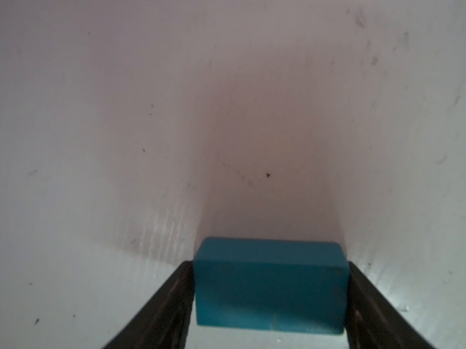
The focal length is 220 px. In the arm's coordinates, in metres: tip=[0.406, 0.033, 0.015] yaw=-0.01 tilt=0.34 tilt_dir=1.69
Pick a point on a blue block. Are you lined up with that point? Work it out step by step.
Blue block: at (270, 297)
Spot straight below the gripper: (265, 274)
Gap right in the picture ≈ 0.003 m
Gap up in the picture ≈ 0.001 m
Picture right, in the arm's axes = (cos(yaw), sin(yaw)) = (cos(-0.01), sin(-0.01)) = (1.000, -0.010)
Picture up, in the arm's axes = (-sin(yaw), cos(yaw)) = (0.010, 1.000)
Move = gap right × picture right + gap up × picture up = 0.003 × (1.000, -0.010) + 0.001 × (0.010, 1.000) = (0.003, 0.001) m
Target = tip + move = (0.406, 0.033) + (0.003, 0.001) = (0.409, 0.034) m
Length of the move = √(0.003² + 0.001²) = 0.003 m
Lined up (within 0.02 m)? 0.003 < 0.02, so yes
